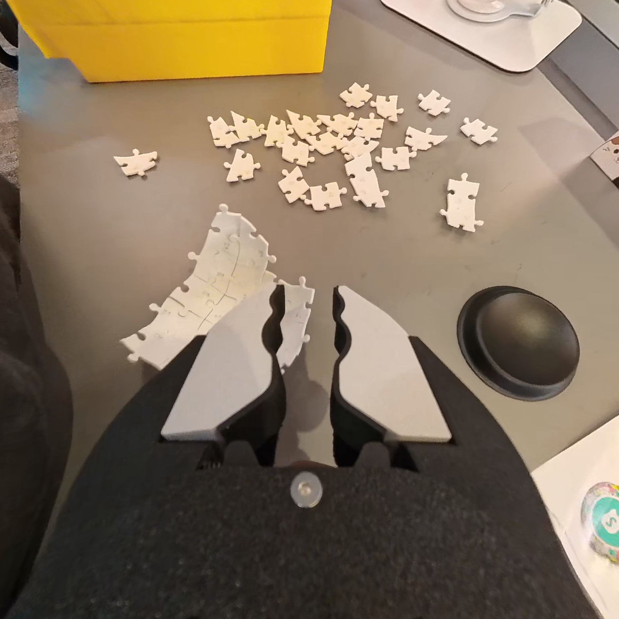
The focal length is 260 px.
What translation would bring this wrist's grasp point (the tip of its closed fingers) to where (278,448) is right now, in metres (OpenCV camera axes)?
(-0.021, 0.107, 0.038)

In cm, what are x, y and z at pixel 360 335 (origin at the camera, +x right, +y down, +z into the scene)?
(1.8, 0.9, 9.3)

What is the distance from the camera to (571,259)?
230 millimetres

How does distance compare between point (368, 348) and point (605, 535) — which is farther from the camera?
point (605, 535)

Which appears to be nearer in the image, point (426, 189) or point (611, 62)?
point (426, 189)

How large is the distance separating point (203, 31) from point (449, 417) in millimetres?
381

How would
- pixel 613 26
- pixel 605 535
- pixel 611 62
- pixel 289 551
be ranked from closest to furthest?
pixel 289 551, pixel 605 535, pixel 611 62, pixel 613 26

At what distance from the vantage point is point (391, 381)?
0.249 feet

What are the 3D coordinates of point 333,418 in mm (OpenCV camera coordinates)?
(7, 32, 76)

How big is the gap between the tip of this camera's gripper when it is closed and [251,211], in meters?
0.139

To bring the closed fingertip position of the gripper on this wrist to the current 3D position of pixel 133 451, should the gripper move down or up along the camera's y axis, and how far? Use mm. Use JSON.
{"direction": "down", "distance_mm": 42}

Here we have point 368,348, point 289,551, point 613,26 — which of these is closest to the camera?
point 289,551

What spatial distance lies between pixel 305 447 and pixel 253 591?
0.154 metres

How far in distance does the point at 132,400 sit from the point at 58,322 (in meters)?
0.206

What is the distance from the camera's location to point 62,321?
20.7cm

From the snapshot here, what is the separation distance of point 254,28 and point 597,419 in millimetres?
448

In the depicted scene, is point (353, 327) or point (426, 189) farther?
point (426, 189)

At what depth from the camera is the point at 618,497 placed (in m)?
0.173

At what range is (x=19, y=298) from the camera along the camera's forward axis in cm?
21.1

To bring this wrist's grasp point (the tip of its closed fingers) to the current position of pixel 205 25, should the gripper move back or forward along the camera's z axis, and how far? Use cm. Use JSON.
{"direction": "forward", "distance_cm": 10.7}

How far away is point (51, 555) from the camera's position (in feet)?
0.144

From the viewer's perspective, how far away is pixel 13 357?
0.194 m

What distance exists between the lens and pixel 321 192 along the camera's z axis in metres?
0.248

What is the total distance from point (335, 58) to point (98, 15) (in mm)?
237

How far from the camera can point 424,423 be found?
0.214ft

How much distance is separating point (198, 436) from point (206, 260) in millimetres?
158

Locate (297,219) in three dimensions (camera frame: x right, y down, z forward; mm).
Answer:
(-11, -84, 241)
